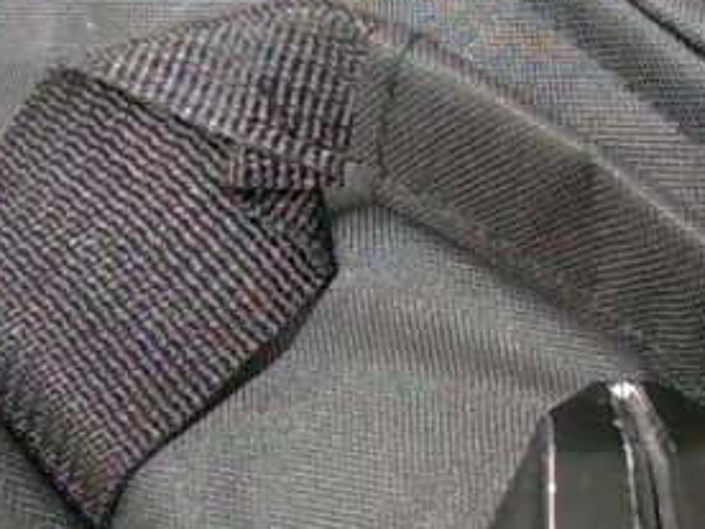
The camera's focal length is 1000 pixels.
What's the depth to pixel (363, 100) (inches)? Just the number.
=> 4.3
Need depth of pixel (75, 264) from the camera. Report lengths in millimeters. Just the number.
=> 120
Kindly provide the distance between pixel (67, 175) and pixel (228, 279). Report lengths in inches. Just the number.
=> 0.9
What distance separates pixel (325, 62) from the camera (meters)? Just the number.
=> 0.112
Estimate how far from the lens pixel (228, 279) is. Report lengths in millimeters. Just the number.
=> 113
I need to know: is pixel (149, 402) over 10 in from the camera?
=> no
